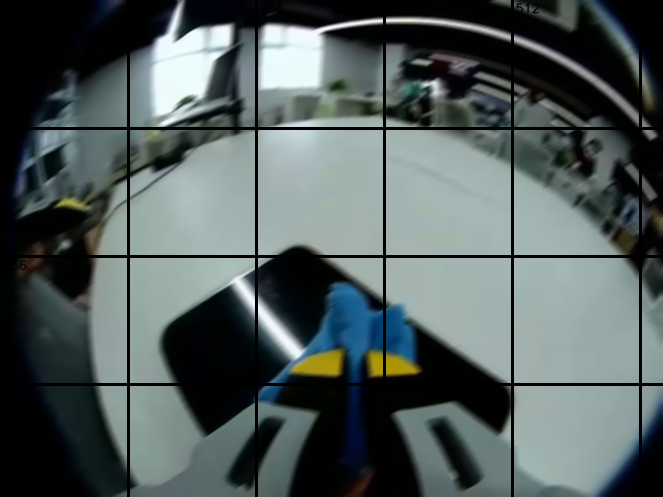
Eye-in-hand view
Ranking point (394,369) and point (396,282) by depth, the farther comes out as point (396,282).
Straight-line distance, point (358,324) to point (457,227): 0.207 m.
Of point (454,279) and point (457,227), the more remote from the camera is point (457,227).
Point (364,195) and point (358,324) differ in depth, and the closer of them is point (358,324).
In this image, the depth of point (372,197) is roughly 0.283 m.
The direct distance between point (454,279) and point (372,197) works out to 0.153 m.
